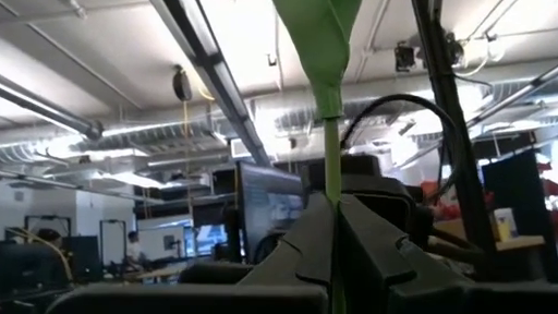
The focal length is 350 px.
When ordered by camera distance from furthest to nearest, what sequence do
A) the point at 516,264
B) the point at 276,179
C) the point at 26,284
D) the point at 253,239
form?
the point at 26,284 → the point at 516,264 → the point at 276,179 → the point at 253,239

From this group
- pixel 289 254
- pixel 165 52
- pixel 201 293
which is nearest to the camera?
pixel 201 293

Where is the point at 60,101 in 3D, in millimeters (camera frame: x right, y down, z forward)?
(-2267, -573, 3819)

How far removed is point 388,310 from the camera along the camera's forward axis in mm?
60

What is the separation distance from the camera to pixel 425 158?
4.602 meters

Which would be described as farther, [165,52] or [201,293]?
[165,52]

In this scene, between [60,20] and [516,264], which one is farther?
[60,20]

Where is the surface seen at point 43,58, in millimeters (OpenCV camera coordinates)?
(-2004, -841, 3131)

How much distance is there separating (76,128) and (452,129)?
4.200 metres

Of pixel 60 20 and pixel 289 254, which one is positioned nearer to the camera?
pixel 289 254

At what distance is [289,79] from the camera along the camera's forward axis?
3.890 m

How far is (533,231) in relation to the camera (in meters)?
2.536

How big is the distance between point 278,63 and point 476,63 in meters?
2.161

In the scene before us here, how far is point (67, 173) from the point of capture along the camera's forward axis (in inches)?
196.54

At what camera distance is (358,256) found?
79 mm

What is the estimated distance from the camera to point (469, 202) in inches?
23.14

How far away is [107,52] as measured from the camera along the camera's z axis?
10.314 feet

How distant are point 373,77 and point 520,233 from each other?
2.271 meters

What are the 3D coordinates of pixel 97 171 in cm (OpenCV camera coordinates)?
(-248.7, 20.3, 502.9)

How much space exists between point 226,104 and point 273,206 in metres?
1.616

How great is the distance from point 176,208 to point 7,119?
2.258 meters

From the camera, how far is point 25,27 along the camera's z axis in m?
2.758

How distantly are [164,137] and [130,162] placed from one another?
1.023 metres
